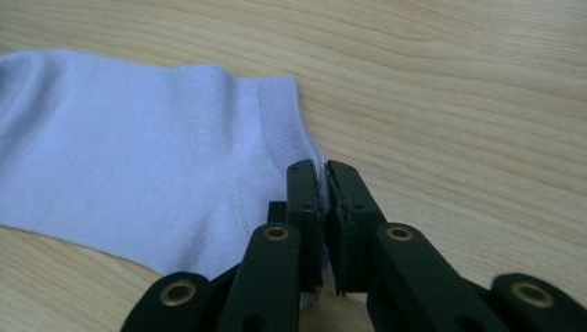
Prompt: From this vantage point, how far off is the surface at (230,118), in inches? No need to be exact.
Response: 4 inches.

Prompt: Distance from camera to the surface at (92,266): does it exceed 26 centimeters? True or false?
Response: False.

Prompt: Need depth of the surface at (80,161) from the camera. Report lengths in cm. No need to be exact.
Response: 12 centimeters.

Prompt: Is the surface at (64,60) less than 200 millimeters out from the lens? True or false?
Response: True.

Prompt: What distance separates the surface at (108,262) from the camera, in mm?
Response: 108 millimeters.

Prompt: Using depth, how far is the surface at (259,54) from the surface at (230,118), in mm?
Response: 48 millimeters.

